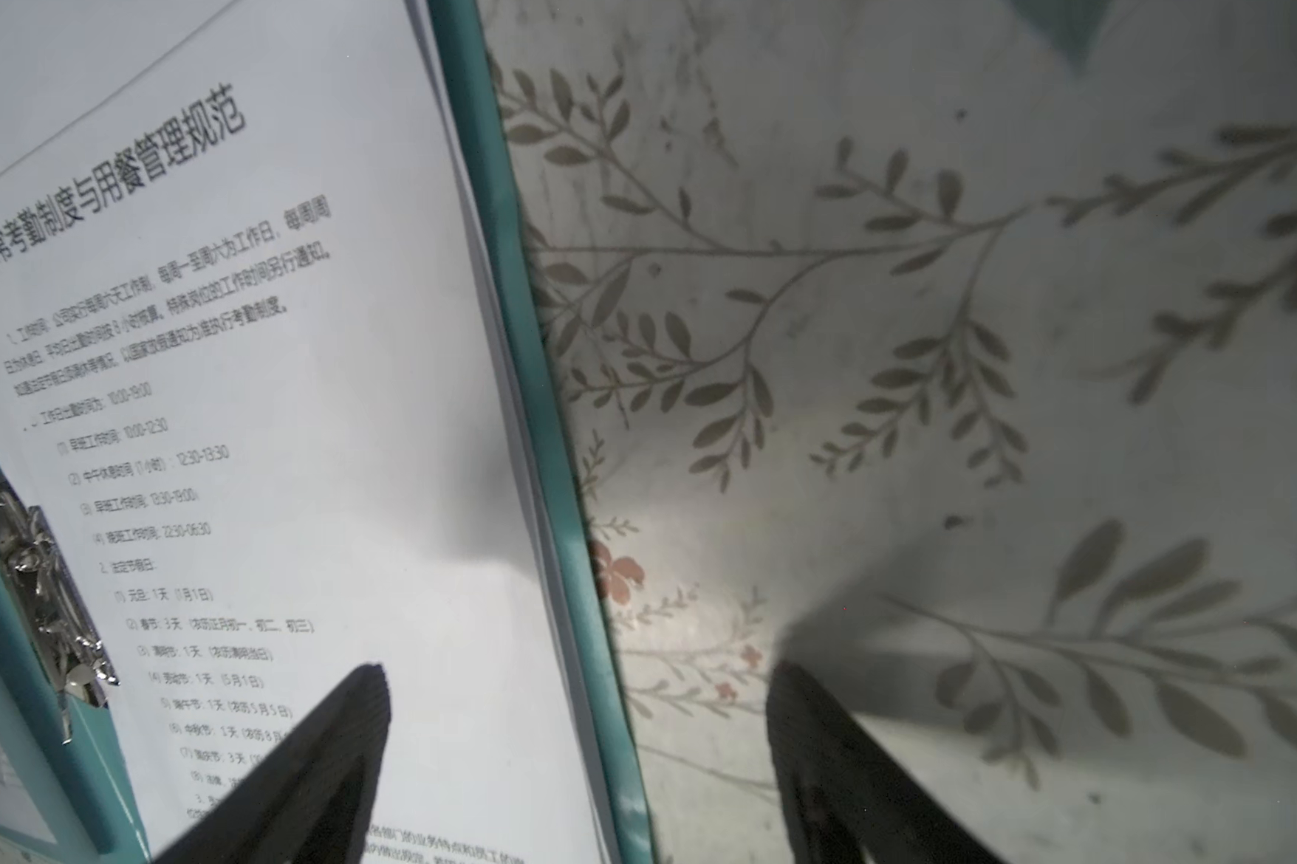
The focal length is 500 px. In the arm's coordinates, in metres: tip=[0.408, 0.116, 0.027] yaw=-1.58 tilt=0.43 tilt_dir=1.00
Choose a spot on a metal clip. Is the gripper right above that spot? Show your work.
Metal clip: at (60, 628)
Where the gripper would land: (602, 636)
Error right in the image ~ -0.217 m
Error up in the image ~ -0.052 m
Image right, in the arm's axes = (cos(yaw), sin(yaw)) = (cos(-1.58), sin(-1.58)) = (-0.009, -1.000)
Image up, in the arm's axes = (-sin(yaw), cos(yaw)) = (1.000, -0.009)
Move = error right * image right + error up * image up = -0.217 * (-0.009, -1.000) + (-0.052) * (1.000, -0.009) = (-0.050, 0.217) m
New position = tip + move = (0.408, 0.116) + (-0.050, 0.217) = (0.358, 0.333) m
Distance to move = sqrt((-0.050)**2 + 0.217**2) = 0.223 m
Lined up (within 0.02 m)? 0.223 >= 0.02, so no
